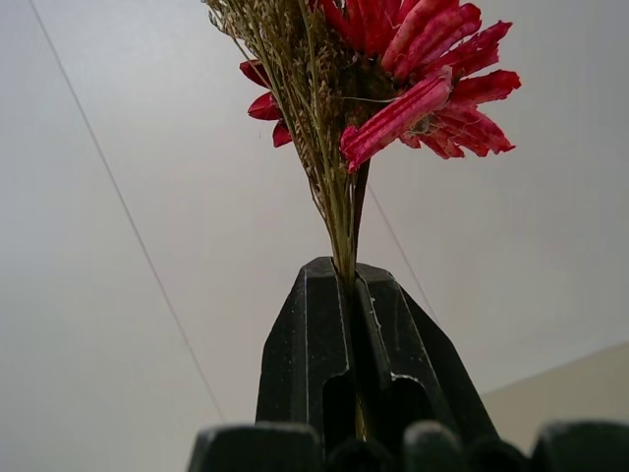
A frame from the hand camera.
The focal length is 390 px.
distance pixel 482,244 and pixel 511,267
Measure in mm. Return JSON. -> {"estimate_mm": 49}
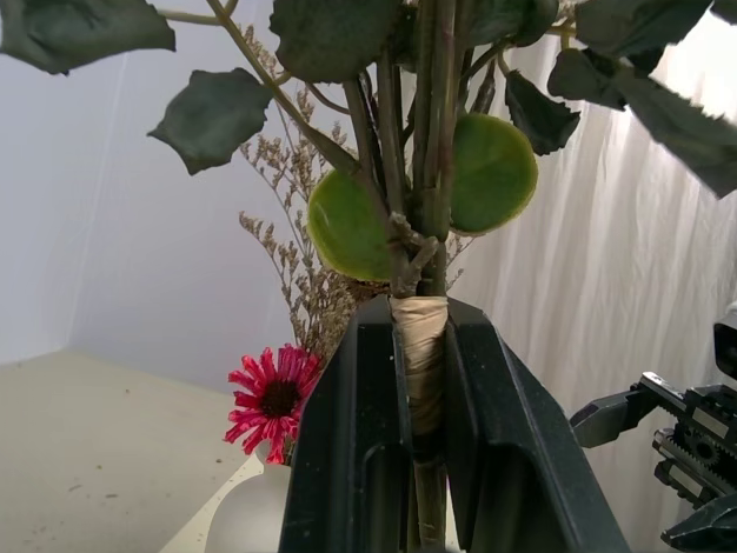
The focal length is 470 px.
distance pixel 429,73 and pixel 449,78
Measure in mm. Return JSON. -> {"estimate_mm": 4}
